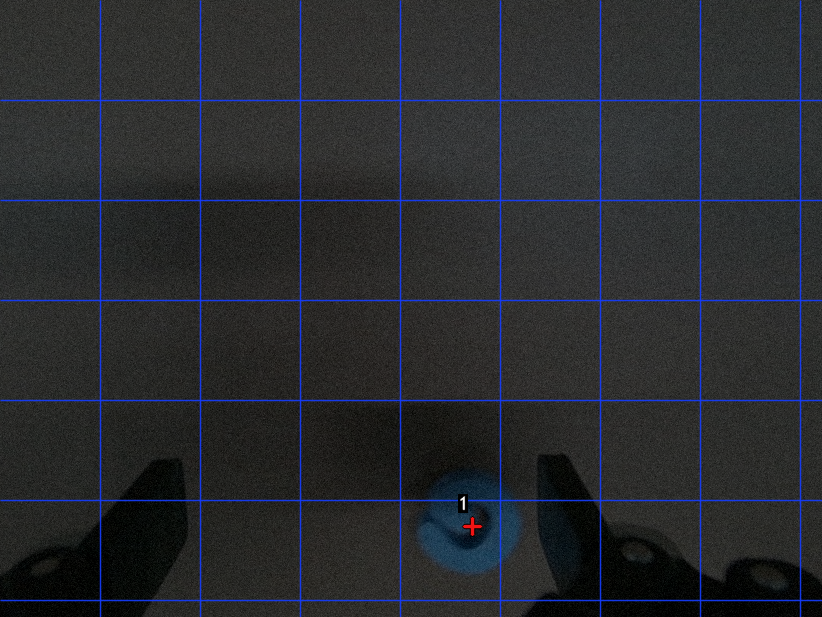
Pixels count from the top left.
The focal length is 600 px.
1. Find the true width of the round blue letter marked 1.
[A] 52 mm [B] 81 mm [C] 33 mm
C
